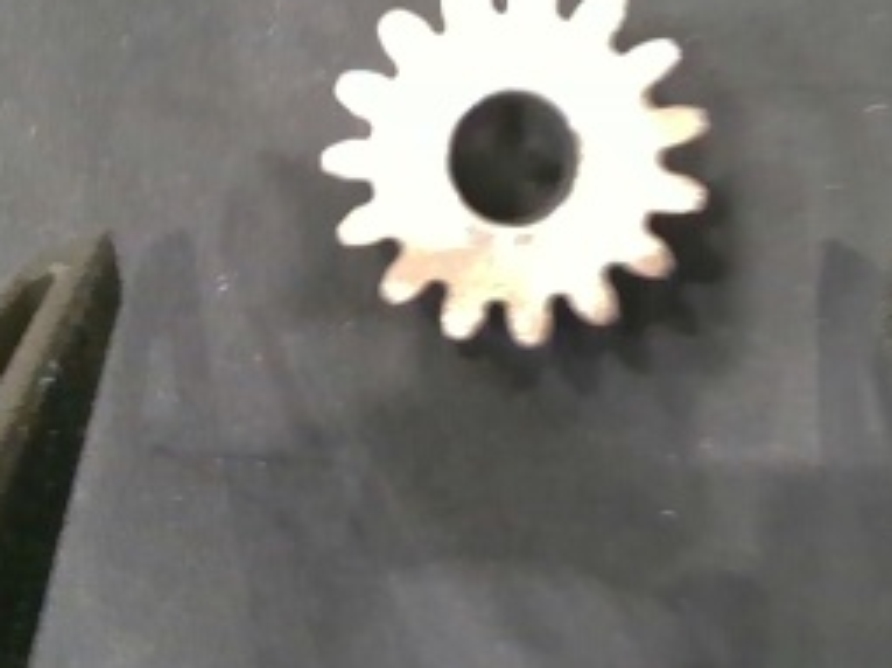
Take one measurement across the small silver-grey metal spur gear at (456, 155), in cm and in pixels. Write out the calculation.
Physical size ≈ 3.9 cm
Edges: (323, 155), (662, 155)
Size in the image = 662 - 323 = 339 px
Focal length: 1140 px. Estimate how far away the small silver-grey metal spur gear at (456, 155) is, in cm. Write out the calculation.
Depth = focal length · physical size / size in the image = 1140 · 3.9 / 339 = 13.1 cm
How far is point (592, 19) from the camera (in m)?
0.129
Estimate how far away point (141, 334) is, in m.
0.154
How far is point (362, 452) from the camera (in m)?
0.156
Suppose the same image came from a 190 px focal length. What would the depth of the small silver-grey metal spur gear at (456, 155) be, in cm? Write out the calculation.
Depth = focal length · physical size / size in the image = 190 · 3.9 / 339 = 2.2 cm
